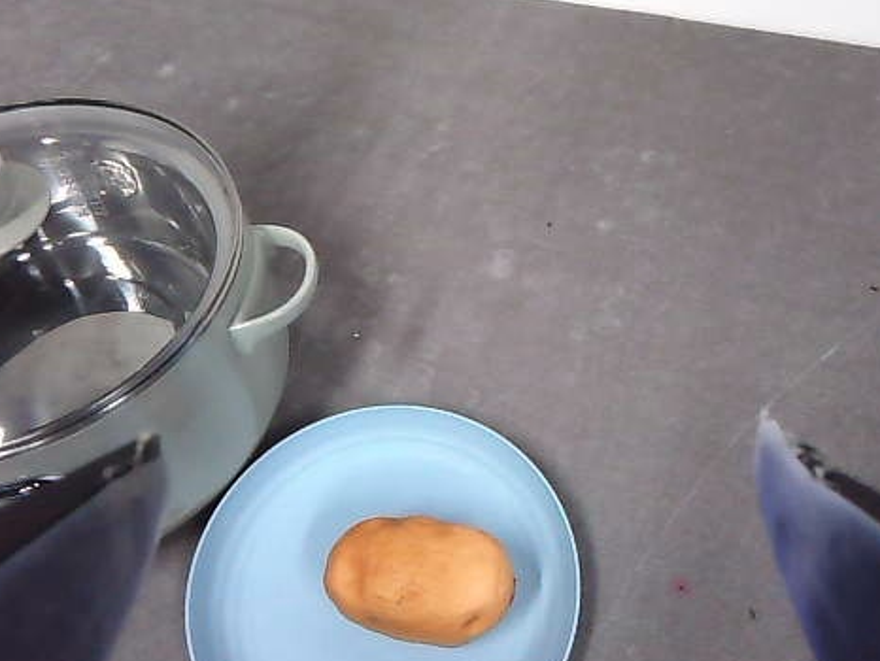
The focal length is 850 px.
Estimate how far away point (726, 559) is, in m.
0.46
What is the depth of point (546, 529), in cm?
46.3
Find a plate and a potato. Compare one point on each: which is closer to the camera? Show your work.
Plate: at (274, 601), depth: about 45.0 cm
Potato: at (420, 582), depth: about 40.4 cm
Compare the depths: 40.4 < 45.0
Closer: potato
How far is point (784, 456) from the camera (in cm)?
12.6
